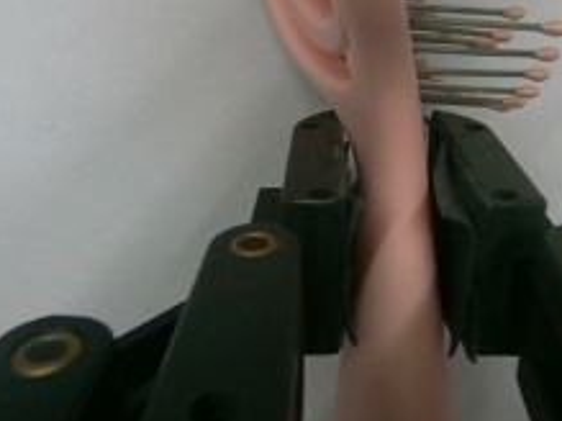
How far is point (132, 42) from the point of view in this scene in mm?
120

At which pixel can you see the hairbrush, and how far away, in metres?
[370,29], 0.086 metres

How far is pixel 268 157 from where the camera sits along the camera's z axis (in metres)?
0.112

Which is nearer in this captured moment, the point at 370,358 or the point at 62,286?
the point at 370,358

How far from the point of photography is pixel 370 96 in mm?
89

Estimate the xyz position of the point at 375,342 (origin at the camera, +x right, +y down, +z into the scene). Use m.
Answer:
(0.015, 0.020, 0.084)

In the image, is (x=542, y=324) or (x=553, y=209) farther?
(x=553, y=209)

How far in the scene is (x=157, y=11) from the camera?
0.120 meters

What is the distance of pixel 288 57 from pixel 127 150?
3.8cm

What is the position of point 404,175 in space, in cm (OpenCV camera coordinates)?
(2.0, -0.6, 8.8)

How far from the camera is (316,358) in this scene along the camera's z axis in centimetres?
9.7

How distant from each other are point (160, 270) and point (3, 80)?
0.054 metres

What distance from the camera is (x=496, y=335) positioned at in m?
0.078

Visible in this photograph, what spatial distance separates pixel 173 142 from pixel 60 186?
25 millimetres

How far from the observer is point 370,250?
3.46 inches

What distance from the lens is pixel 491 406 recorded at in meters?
0.099

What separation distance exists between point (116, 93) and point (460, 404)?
92mm

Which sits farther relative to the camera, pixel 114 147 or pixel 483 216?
pixel 114 147
